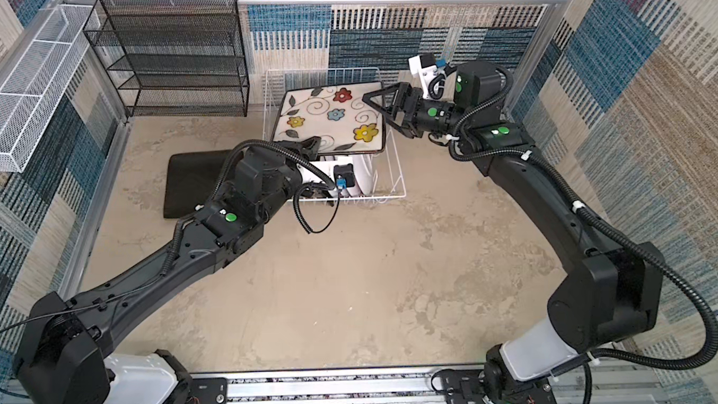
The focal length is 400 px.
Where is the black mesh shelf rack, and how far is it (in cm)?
(164, 56), 112.5 cm
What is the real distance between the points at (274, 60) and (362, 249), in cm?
56.9
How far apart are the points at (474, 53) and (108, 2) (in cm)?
96.4
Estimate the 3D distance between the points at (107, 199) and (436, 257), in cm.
83.7
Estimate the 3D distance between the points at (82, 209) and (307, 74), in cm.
71.2
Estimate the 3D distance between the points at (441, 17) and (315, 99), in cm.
46.0
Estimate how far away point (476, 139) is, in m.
0.605
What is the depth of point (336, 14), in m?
1.034
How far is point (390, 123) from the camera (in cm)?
79.0
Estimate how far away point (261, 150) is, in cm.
57.0
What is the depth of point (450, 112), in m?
0.685
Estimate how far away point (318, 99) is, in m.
0.834
